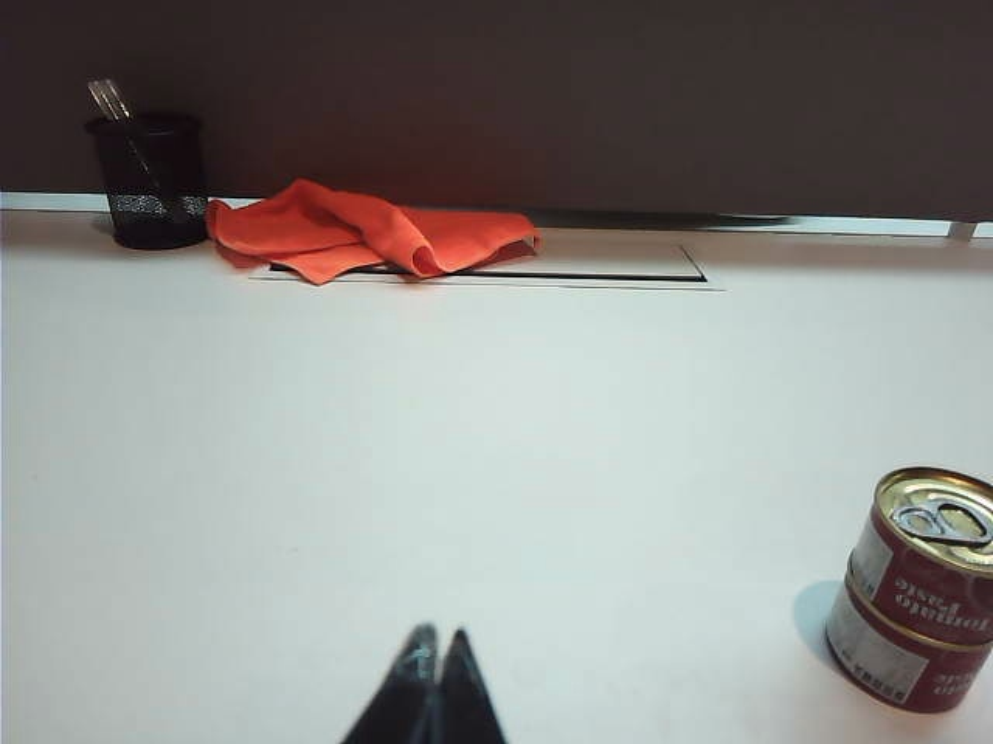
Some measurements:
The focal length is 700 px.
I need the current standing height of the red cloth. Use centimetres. 3.8
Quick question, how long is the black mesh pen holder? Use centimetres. 11.4
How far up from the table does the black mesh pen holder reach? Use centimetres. 10.0
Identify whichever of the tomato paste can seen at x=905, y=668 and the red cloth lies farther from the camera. red cloth
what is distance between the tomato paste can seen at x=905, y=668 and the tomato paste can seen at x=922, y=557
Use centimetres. 4.8
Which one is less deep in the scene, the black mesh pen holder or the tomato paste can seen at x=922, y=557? tomato paste can
